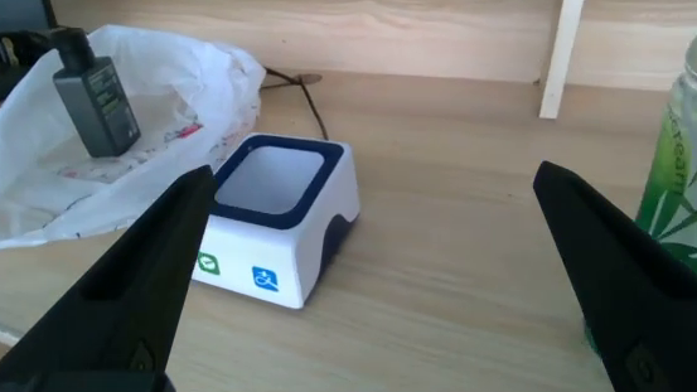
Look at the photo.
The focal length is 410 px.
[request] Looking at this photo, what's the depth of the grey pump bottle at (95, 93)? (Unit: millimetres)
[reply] 449mm
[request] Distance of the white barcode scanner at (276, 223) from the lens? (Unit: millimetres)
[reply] 267mm
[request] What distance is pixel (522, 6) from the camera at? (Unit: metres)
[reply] 0.504m
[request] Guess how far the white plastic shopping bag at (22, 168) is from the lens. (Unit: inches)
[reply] 16.9in
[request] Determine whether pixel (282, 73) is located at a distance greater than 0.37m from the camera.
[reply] yes
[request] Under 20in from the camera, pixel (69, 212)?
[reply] yes
